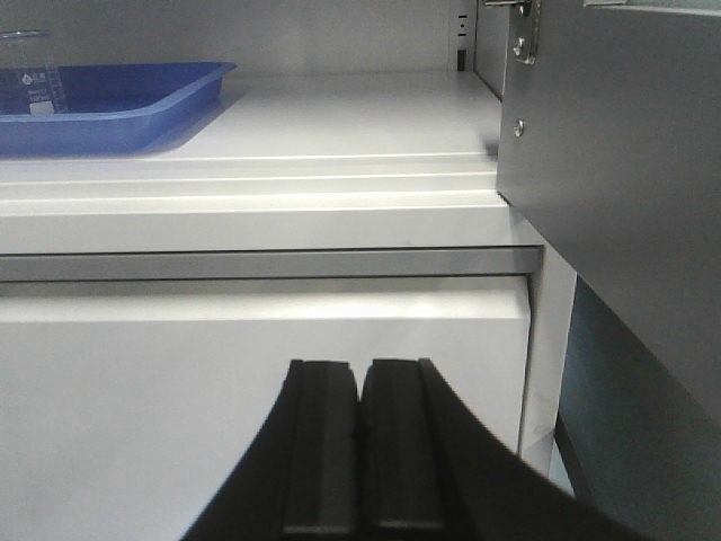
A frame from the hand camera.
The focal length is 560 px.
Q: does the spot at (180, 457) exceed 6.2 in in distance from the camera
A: yes
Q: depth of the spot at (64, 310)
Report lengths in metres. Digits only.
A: 0.333
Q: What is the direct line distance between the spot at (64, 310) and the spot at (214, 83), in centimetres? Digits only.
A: 27.6
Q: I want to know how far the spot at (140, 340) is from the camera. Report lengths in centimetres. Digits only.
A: 33.8
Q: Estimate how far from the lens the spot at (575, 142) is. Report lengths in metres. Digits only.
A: 0.225
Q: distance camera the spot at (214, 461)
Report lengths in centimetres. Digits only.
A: 37.6
